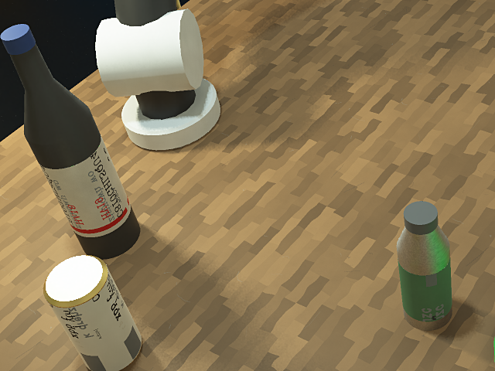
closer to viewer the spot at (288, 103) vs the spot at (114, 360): the spot at (114, 360)
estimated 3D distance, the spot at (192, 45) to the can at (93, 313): 17.0 inches
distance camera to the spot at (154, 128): 41.2 inches
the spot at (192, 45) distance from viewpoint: 40.2 inches
